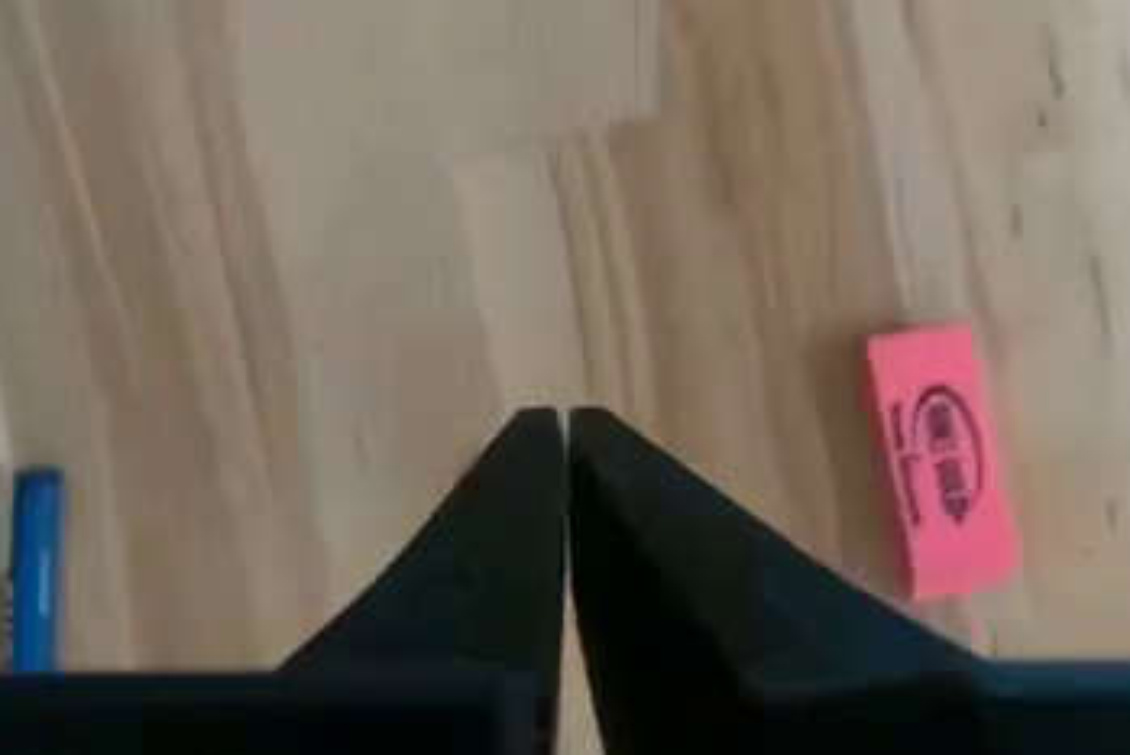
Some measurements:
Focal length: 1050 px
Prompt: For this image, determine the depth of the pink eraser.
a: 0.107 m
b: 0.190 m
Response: b

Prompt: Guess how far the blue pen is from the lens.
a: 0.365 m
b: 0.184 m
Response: b

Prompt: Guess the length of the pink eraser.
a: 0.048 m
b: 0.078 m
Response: a

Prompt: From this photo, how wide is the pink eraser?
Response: 0.020 m

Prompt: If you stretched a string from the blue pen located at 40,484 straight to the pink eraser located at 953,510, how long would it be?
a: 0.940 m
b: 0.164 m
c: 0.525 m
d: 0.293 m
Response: b

